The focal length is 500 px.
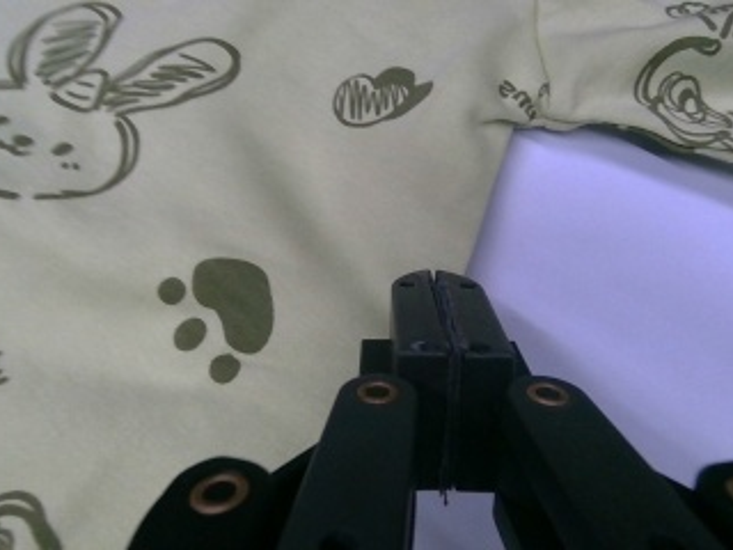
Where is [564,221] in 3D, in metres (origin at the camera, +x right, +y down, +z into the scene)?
(0.053, -0.014, 0.131)

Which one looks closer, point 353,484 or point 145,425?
point 353,484

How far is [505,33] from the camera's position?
15.6 cm

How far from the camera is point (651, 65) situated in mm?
139

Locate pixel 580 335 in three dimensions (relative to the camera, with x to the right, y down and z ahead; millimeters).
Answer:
(51, 14, 116)

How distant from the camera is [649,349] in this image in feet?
0.373

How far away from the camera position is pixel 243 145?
13.9 centimetres

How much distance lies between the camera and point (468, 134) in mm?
134

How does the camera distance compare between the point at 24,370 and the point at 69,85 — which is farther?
the point at 69,85

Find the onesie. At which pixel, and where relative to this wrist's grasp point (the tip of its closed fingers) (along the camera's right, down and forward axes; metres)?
(241,173), offset (-0.046, -0.036, 0.022)

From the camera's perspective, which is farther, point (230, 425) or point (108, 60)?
point (108, 60)

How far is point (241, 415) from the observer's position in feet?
0.352

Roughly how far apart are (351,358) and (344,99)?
0.255 ft

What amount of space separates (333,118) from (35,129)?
0.086 m

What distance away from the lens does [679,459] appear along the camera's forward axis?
0.336 feet

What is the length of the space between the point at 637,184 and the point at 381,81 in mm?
79

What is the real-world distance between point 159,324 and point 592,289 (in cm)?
10.4

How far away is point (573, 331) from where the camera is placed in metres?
0.117
